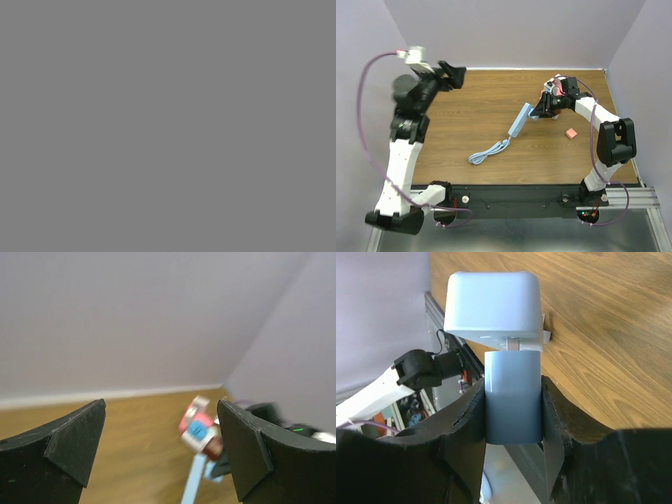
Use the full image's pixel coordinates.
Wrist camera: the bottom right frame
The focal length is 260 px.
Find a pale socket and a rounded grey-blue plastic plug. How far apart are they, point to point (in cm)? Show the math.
Pale socket: at (492, 308), depth: about 11.2 cm
Rounded grey-blue plastic plug: at (512, 405), depth: about 11.7 cm
Offset across the image: about 4.4 cm
Depth offset = 11.7 - 11.2 = 0.5 cm
Distance = sqrt(offset across the image^2 + depth offset^2) = sqrt(4.4^2 + 0.5^2) = 4.4 cm
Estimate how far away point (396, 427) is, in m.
2.161
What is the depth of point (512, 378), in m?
0.118
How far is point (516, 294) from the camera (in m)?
0.112
